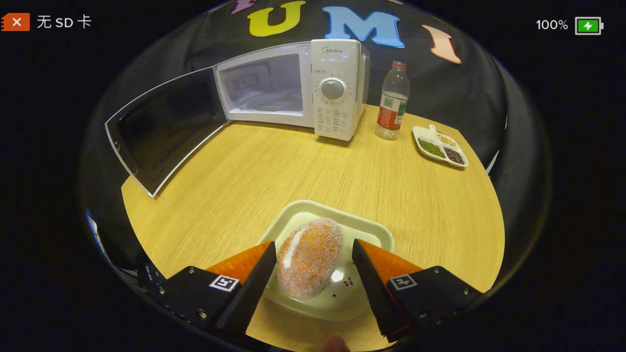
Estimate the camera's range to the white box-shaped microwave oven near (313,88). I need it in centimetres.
23.6 cm
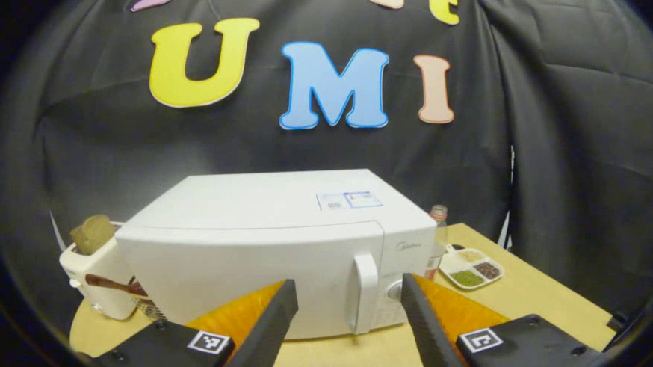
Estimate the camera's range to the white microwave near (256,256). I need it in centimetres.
26.9 cm
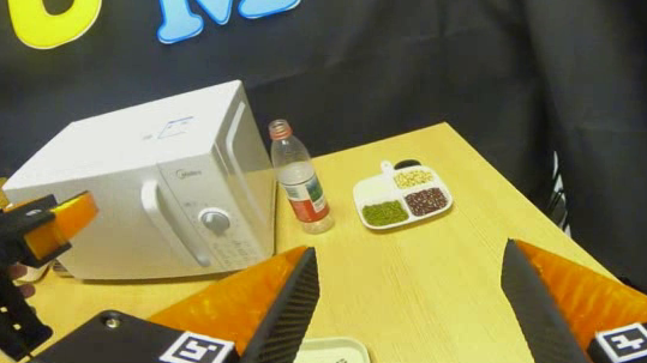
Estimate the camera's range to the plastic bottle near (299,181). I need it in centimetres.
57.5 cm
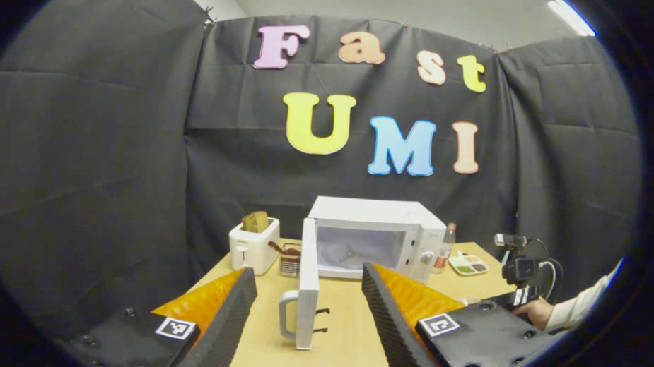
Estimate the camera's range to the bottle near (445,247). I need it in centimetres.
75.5 cm
